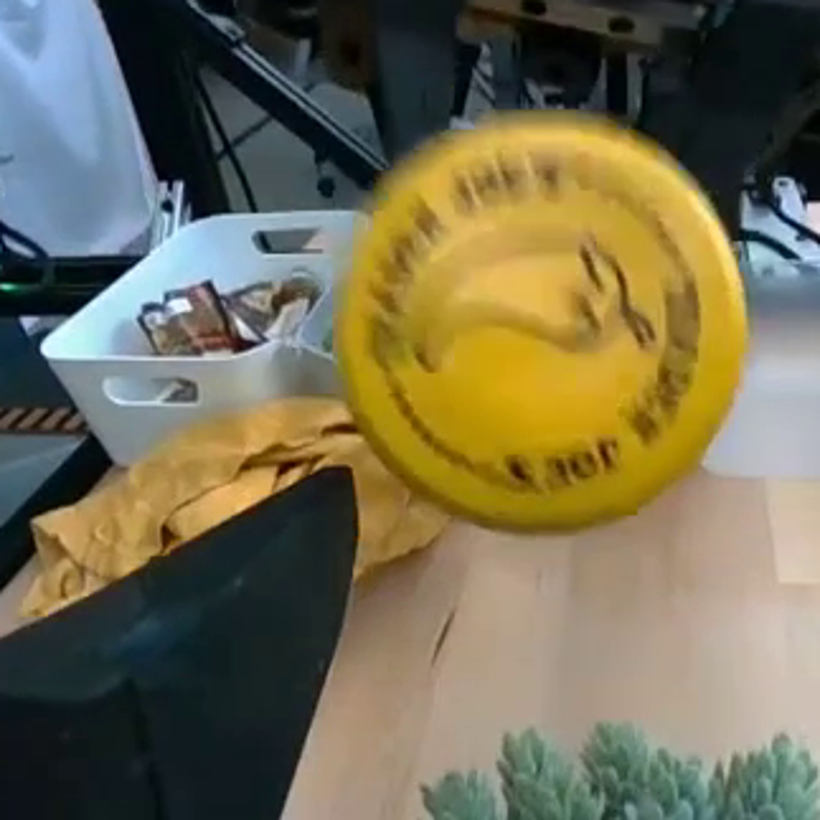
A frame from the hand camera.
<question>With x increasing rightward, is the step dx from the image centre to the plant near <633, 783> positive?</question>
<answer>yes</answer>
<question>If I add a logo on one half, which half keeps it off the part of the mustard-yellow cloth near <239, 455>, left or right?</question>
<answer>right</answer>
